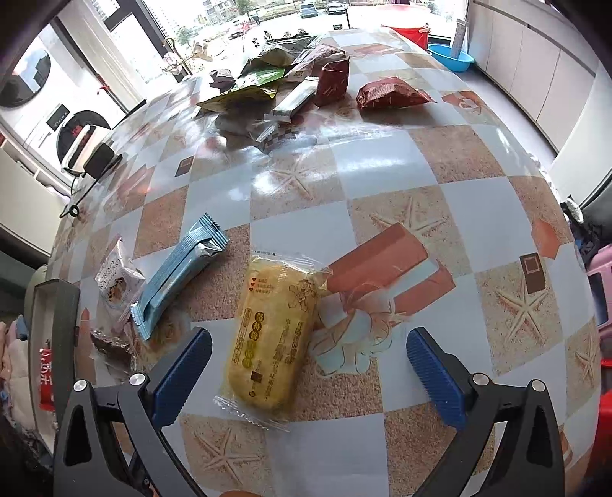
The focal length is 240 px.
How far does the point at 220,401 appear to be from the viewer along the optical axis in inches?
4.59

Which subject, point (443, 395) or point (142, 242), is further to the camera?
point (142, 242)

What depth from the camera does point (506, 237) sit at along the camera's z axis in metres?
0.112

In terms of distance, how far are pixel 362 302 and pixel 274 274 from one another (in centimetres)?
4.8

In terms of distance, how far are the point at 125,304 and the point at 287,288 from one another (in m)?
0.145

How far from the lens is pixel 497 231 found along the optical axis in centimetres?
11.5

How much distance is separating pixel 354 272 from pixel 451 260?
0.058 meters

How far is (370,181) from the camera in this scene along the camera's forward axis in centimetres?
14.7

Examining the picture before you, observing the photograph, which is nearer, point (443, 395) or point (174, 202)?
point (443, 395)

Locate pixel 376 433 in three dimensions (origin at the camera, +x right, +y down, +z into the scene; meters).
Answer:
(0.035, 0.089, 0.095)

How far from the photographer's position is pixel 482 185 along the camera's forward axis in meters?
0.127

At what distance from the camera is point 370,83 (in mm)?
168

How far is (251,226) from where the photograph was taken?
154mm

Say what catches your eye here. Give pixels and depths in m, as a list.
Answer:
- red packet (389, 93): 0.155 m
- blue bar (179, 271): 0.138 m
- yellow cake packet (274, 340): 0.110 m

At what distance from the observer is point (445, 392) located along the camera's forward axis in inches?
2.63

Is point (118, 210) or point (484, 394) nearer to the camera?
point (484, 394)

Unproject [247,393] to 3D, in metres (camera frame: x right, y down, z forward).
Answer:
(-0.031, 0.067, 0.104)

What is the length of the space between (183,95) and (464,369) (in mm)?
503
